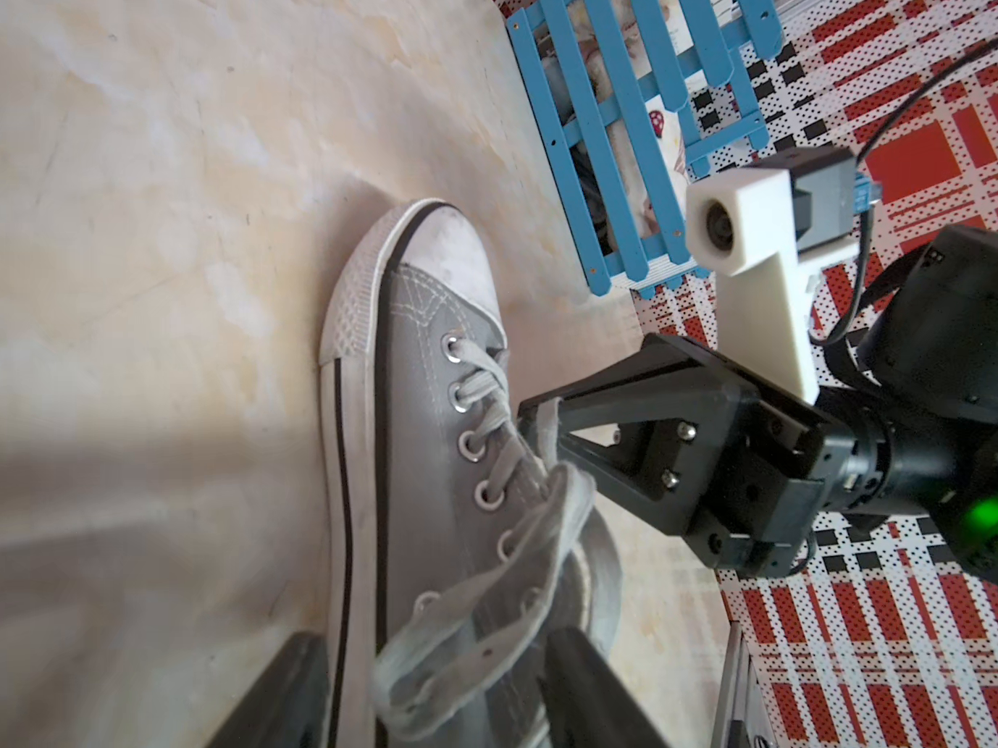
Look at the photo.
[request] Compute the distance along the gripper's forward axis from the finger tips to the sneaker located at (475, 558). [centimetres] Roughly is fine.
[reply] Roughly 4 cm.
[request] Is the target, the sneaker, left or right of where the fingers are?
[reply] Pretty sure it's right.
